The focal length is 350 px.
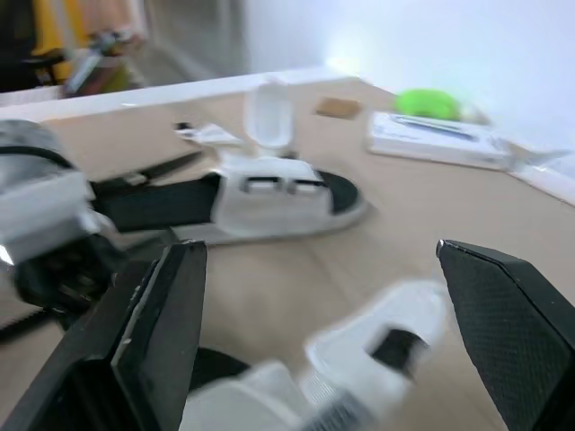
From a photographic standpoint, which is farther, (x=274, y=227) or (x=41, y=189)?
(x=274, y=227)

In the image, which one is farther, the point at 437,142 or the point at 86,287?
the point at 437,142

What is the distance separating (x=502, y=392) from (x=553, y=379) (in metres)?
0.017

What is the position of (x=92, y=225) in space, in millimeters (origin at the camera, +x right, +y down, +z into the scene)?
(-94, 5, 167)

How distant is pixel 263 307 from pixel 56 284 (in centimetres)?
14.2

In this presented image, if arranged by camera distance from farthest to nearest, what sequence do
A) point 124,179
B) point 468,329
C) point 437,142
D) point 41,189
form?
point 437,142 > point 124,179 > point 41,189 > point 468,329

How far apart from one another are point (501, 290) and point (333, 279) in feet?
0.763

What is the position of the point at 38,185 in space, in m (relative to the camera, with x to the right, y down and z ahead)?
(-0.111, -0.013, 0.154)

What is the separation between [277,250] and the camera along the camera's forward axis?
32.8 centimetres

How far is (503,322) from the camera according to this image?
7.2 centimetres

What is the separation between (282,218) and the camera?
32.0cm

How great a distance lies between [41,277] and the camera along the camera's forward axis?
0.600 ft

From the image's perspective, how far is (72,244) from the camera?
186mm

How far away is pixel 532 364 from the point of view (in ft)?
0.209

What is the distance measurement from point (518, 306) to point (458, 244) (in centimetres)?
2.8

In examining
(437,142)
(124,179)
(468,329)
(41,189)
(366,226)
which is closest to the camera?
(468,329)

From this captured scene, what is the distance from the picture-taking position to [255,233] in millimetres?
323

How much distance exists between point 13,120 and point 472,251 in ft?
0.921

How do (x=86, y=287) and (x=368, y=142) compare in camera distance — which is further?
(x=368, y=142)

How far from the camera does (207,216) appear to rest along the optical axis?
315 millimetres

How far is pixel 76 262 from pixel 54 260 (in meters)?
0.011

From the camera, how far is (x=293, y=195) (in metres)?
0.309

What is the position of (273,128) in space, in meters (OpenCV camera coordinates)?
(-0.016, -0.092, 0.374)
